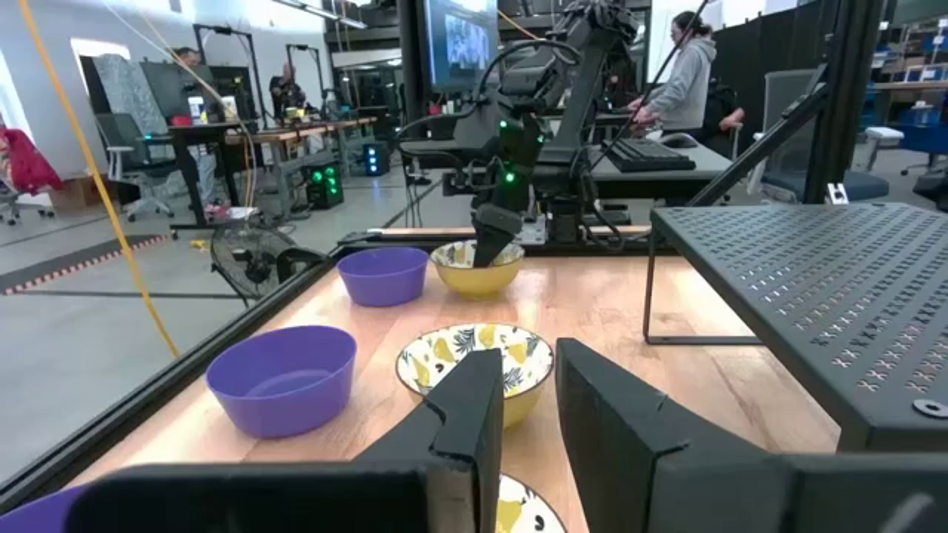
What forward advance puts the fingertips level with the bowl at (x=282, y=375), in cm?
29.6 centimeters from the fingertips.

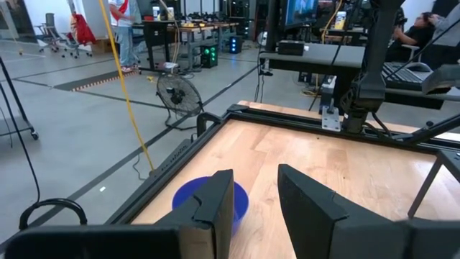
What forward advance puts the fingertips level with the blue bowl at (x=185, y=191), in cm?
24.5 centimeters from the fingertips.

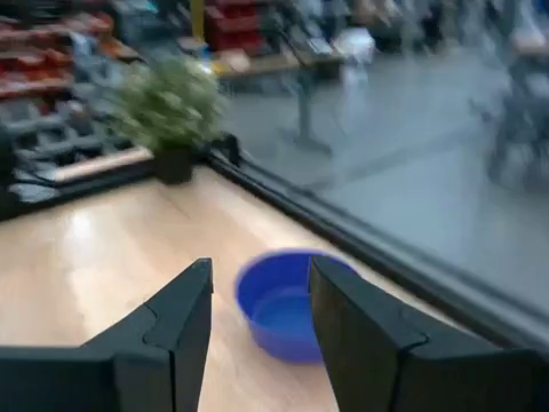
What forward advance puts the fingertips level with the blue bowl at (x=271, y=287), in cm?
24.2 centimeters from the fingertips.

